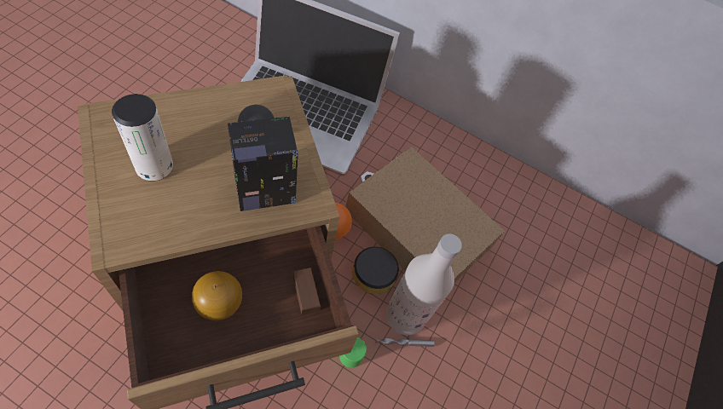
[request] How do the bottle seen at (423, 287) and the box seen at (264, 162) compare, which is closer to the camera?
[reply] The box is in front.
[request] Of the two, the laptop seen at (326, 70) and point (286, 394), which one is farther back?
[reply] The laptop seen at (326, 70) is further away.
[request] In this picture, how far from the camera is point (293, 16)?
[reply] 1118 millimetres, roughly.
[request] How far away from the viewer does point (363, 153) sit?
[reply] Approximately 1149 millimetres.
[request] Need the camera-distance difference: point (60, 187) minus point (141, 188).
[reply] Point (60, 187) is 257 millimetres farther back.
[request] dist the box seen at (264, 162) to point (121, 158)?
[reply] It comes to 257 millimetres.
